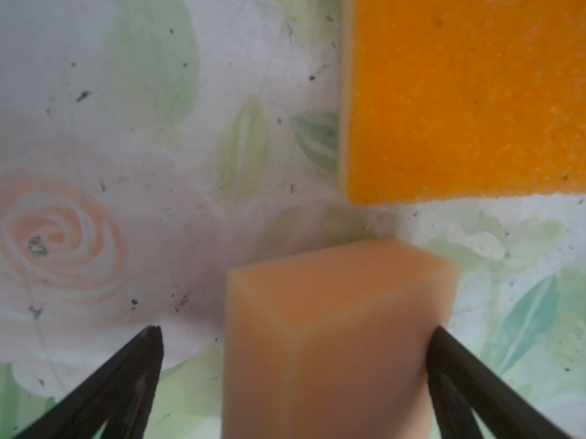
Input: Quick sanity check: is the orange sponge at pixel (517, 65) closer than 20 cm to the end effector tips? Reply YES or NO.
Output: YES
